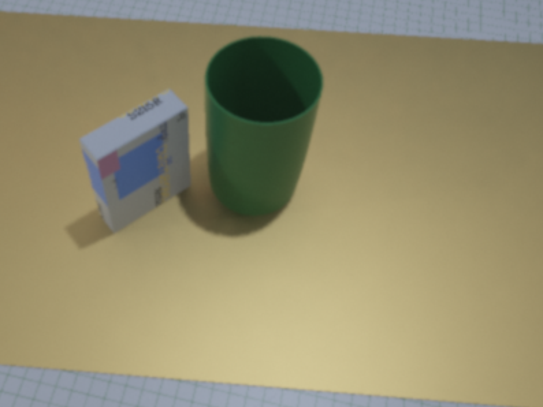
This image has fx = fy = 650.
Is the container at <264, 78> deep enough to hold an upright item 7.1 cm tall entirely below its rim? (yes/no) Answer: yes
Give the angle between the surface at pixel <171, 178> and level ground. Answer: 90°
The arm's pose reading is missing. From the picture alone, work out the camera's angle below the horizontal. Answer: 58°
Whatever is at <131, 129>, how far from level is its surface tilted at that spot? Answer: 1°
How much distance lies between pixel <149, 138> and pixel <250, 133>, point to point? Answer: 6.5 cm
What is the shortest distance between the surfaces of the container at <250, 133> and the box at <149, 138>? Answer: 1.1 cm
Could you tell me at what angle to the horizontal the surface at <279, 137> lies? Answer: 90°
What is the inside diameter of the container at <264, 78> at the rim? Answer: 7.0 cm
